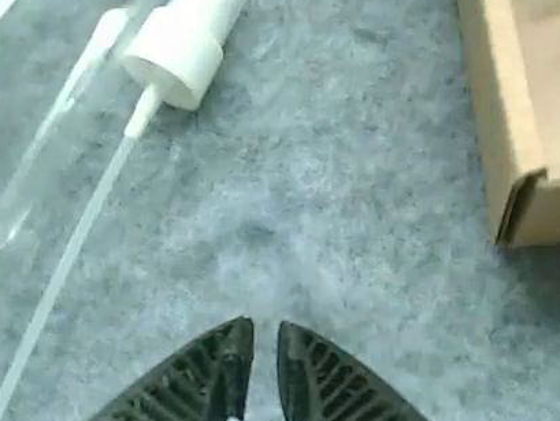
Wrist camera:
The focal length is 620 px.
Prompt: how far between the spot at (358, 207) and the spot at (41, 59)
I need it in centimetres. Reply in plain English.
Response: The segment joining the spot at (358, 207) and the spot at (41, 59) has a length of 11 cm.

Prompt: Which is the far one, the spot at (322, 236) or the spot at (41, 59)? Reply in plain English.
Response: Measured from the camera, the farther of the spot at (322, 236) and the spot at (41, 59) is the spot at (41, 59).

Prompt: Measure how far the spot at (66, 191) and the spot at (129, 103) are from each other. I need it in centimetres. Reply in plain English.
Response: The spot at (66, 191) and the spot at (129, 103) are 3 cm apart.

Prompt: Can you tell how far the spot at (358, 207) is from the camera? I need it in centimetres. Reply in plain English.
Response: The distance between the camera and the spot at (358, 207) comes out to 16 cm.

Prompt: Depth reading at the spot at (280, 80)? I need it in centimetres. Reply in plain English.
Response: The depth at the spot at (280, 80) is 18 cm.

Prompt: Depth estimate for the spot at (323, 77), please. I need it in centimetres. Reply in plain English.
Response: The depth at the spot at (323, 77) is 18 cm.

